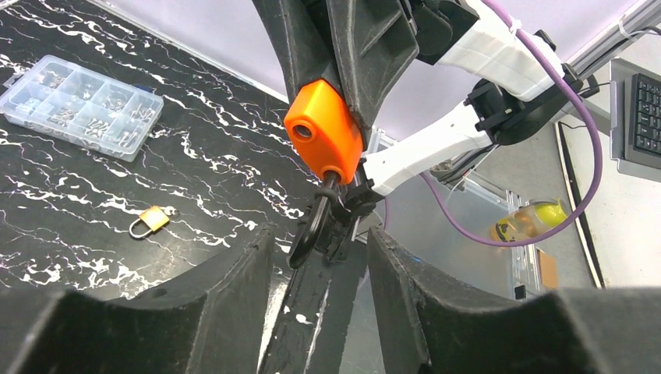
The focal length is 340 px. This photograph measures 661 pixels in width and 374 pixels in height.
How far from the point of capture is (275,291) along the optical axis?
567 mm

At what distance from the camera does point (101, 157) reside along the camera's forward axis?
1.861 ft

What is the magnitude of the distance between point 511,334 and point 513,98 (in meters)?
0.48

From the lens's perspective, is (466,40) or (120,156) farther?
(120,156)

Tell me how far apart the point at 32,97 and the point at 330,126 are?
0.61m

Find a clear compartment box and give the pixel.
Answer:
(79,105)

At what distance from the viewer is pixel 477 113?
482 mm

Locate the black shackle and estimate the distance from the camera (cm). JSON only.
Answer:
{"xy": [308, 229], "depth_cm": 13.4}

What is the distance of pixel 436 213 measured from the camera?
0.82m

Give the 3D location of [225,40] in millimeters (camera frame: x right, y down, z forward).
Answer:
(-230, -348, 781)

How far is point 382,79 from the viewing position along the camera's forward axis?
0.18 m

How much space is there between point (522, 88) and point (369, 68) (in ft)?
1.08

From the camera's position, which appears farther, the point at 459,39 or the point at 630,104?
the point at 630,104

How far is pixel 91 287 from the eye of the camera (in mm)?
468

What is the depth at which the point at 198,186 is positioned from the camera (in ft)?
2.00

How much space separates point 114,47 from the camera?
2.278ft

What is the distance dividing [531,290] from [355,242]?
475mm

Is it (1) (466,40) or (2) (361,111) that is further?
(1) (466,40)

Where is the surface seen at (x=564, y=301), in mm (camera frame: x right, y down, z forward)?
(24, 11, 33)
